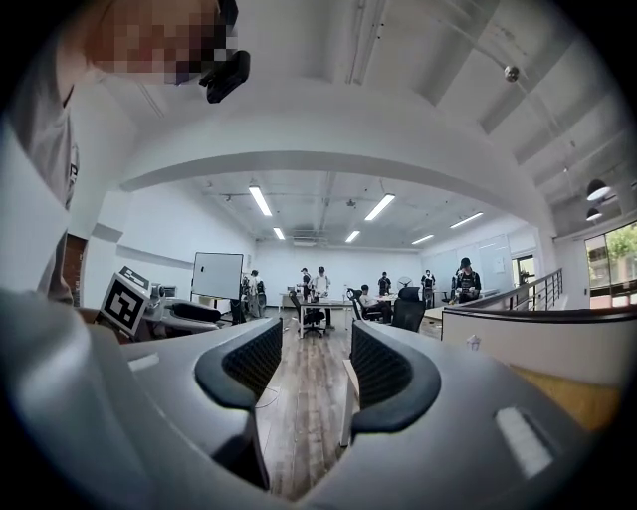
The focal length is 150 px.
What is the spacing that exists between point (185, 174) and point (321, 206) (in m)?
3.635

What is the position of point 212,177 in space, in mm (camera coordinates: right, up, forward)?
(-2350, 1635, 2834)

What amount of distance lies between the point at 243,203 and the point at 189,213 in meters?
1.521

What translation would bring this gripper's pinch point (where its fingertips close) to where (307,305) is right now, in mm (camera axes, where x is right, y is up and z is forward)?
(-191, -1170, 3087)

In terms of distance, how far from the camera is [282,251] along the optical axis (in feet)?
18.379

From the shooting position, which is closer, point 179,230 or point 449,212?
point 179,230

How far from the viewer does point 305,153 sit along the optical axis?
40.83 inches

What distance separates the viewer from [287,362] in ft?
6.650

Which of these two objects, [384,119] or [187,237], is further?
[187,237]

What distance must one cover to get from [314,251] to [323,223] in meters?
1.099

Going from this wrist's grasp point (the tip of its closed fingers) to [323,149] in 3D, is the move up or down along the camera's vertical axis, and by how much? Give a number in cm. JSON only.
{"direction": "up", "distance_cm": 81.2}

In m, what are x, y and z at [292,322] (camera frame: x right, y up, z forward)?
(-0.738, -2.237, 4.350)

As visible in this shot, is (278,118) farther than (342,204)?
No

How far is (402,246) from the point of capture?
222.54 inches

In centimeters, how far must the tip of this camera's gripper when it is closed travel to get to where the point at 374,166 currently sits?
137.6

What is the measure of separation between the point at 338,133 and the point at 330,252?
466.7 centimetres

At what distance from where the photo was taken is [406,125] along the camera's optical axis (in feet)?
3.839

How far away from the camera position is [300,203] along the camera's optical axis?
422.0cm

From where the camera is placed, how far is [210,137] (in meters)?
1.012

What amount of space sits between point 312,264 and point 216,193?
379.5cm

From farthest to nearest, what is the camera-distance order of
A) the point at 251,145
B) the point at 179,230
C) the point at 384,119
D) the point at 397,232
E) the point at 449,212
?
the point at 397,232
the point at 449,212
the point at 179,230
the point at 384,119
the point at 251,145

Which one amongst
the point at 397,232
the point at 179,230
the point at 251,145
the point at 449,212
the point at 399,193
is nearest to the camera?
the point at 251,145

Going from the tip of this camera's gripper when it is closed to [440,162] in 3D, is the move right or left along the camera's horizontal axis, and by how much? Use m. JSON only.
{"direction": "right", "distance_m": 1.221}

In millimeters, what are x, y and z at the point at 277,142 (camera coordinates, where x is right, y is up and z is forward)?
(-303, 835, 1014)

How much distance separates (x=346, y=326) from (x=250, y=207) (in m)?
4.415

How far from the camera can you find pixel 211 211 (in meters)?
3.476

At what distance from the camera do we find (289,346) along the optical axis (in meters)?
2.633
